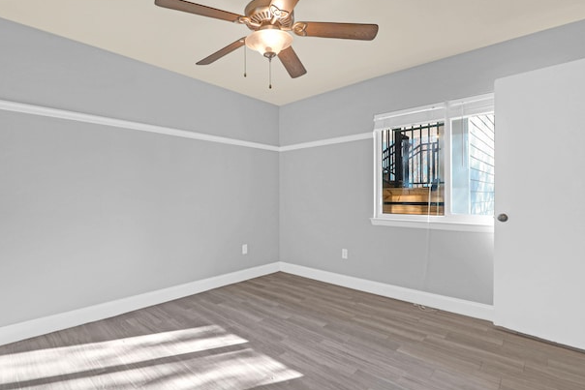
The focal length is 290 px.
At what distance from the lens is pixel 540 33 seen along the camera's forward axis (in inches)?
98.2

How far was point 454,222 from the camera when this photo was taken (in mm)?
2951

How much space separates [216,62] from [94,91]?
1182mm

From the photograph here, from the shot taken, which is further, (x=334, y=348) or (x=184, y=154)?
(x=184, y=154)

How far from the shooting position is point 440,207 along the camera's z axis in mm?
3045

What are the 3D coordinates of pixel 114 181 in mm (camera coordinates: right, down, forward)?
(-1727, -132, 2798)

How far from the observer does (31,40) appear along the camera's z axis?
2.35 m

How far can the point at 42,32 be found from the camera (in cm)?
240

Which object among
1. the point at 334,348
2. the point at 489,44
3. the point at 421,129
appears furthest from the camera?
the point at 421,129

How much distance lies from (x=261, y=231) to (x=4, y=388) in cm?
287

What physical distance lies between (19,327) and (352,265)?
322 centimetres

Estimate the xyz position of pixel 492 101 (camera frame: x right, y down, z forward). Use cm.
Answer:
(183, -86, 273)

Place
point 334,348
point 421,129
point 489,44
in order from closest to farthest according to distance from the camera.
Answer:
point 334,348, point 489,44, point 421,129

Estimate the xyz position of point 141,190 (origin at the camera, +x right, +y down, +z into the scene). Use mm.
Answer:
(-1558, -51, 2986)

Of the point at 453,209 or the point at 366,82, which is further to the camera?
the point at 366,82

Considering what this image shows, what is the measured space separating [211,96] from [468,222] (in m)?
3.19

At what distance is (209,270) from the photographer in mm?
3568

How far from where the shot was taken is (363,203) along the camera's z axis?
3.58m

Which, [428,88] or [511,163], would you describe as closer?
[511,163]

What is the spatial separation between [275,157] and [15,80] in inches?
115

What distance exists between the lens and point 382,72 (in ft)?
10.8

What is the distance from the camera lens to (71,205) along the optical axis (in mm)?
2540

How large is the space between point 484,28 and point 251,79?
2.32m
